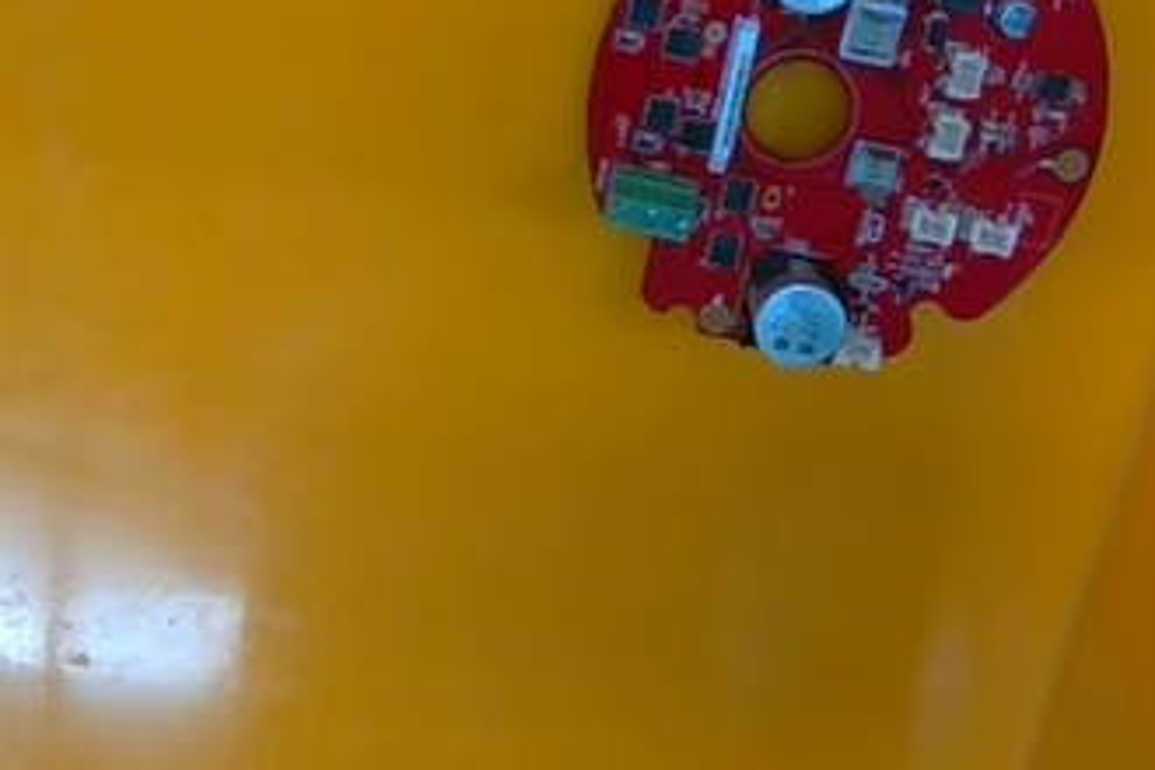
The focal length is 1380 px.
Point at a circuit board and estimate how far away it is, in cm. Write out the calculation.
Location: (974, 120)
Edges: (598, 67), (1097, 156)
Size in the image = sqrt((1097 - 598)**2 + (156 - 67)**2) = 507 px
Real size ~ 9.1 cm
Depth = focal length * real size / size in the image = 1380 * 9.1 / 507 = 24.8 cm
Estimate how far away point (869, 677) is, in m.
0.30
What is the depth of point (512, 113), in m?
0.25
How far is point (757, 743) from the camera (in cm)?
30.8
